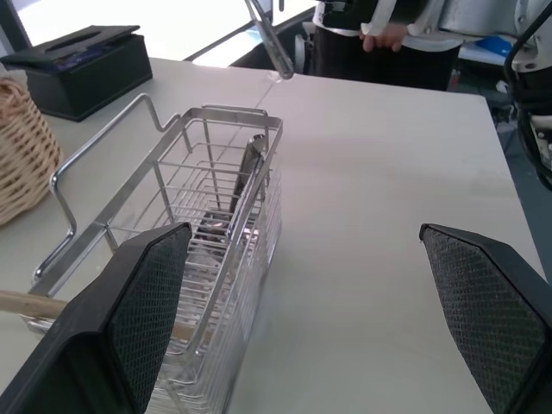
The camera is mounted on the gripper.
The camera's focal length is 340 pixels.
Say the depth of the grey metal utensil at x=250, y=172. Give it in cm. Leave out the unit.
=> 23.5
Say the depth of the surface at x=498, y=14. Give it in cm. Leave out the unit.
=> 25.7
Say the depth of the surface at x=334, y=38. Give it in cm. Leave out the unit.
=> 88.3
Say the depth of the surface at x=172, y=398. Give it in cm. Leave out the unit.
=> 17.6
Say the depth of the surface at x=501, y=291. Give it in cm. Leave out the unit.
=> 6.6
